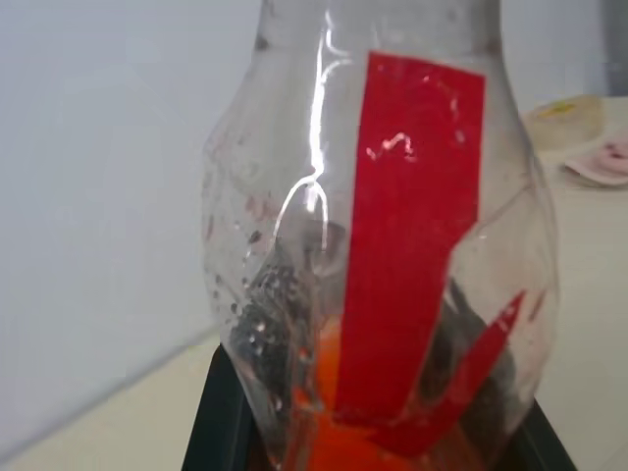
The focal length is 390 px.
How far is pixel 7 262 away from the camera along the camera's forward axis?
402 mm

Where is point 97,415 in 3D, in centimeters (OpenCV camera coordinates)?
(-25.8, 21.4, 45.6)

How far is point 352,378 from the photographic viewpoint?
0.200 feet

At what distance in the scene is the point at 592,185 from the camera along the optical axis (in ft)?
1.54

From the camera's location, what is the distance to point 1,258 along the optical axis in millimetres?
399

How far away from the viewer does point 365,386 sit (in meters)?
0.06

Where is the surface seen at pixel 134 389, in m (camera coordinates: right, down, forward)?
(-0.221, 0.188, 0.473)

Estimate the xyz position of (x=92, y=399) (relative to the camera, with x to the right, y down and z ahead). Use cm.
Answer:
(-27.4, 20.2, 47.3)

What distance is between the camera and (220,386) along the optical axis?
0.07m

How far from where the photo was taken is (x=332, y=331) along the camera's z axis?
0.07 metres

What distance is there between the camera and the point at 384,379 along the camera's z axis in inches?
2.38

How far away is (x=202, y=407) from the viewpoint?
0.216 ft
